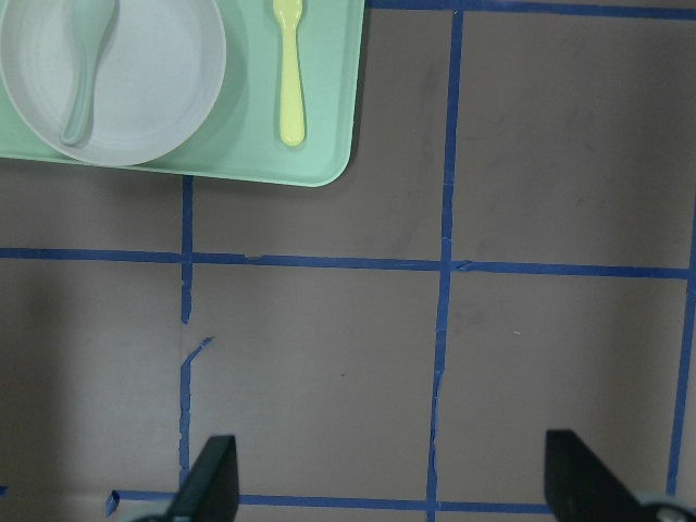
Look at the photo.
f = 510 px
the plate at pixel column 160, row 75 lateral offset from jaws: Left 19 centimetres.
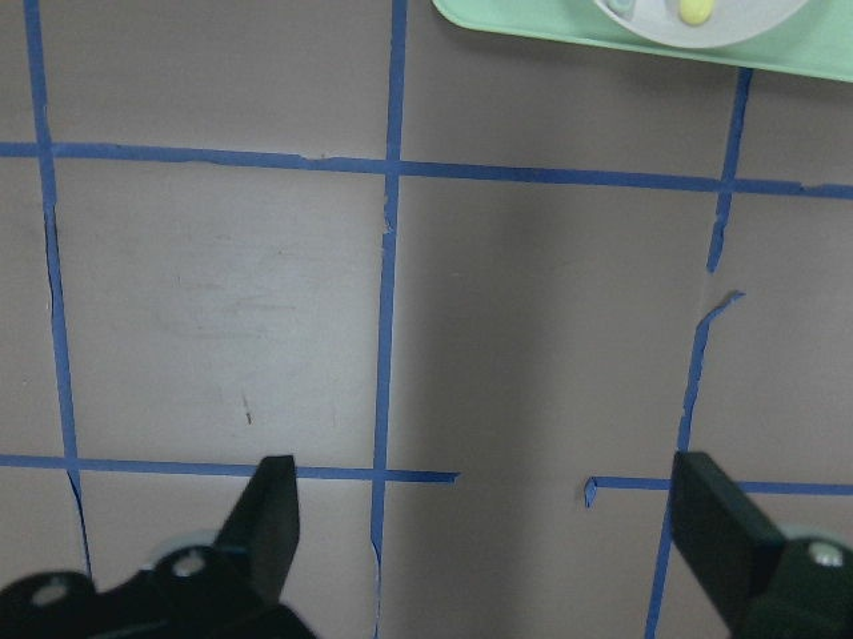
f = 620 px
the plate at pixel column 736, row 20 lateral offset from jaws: Right 18 centimetres.
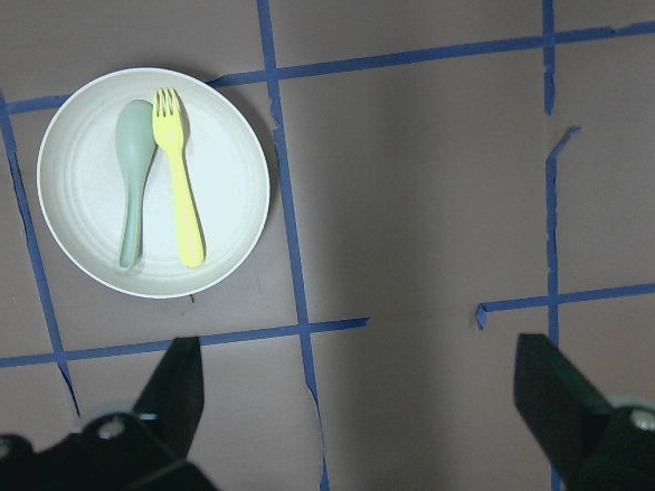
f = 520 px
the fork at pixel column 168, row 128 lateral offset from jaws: Left 15 centimetres.
